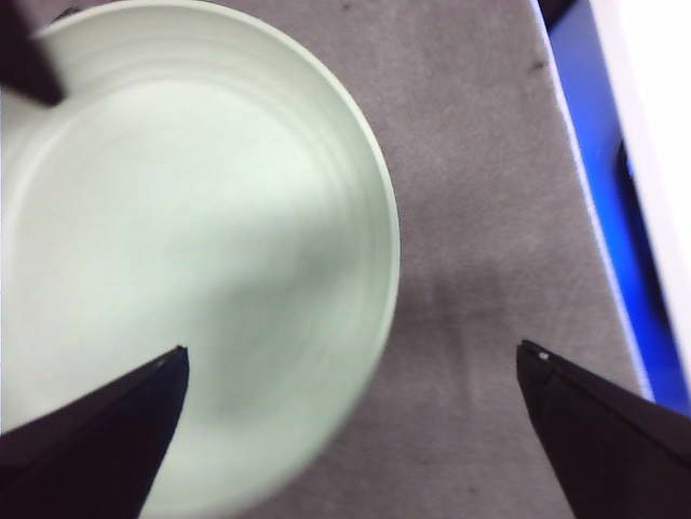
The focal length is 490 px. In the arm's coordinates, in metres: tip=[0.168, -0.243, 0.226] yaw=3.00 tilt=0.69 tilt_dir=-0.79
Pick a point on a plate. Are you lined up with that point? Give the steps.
Plate: pixel (200, 204)
Where the gripper would land if lowered straight down: (353, 359)
Gap right in the image ≈ -0.104 m
Gap up in the image ≈ 0.055 m
Image right, in the arm's axes = (cos(yaw), sin(yaw)) = (cos(3.00), sin(3.00)) = (-0.990, 0.141)
Image up, in the arm's axes = (-sin(yaw), cos(yaw)) = (-0.141, -0.990)
Move = gap right × image right + gap up × image up = -0.104 × (-0.990, 0.141) + 0.055 × (-0.141, -0.990) = (0.095, -0.069) m
Goal = tip + move = (0.168, -0.243) + (0.095, -0.069) = (0.263, -0.312) m
Distance to move = √(0.095² + (-0.069)²) = 0.117 m
Lined up (within 0.02 m)? 0.117 ≥ 0.02, so no
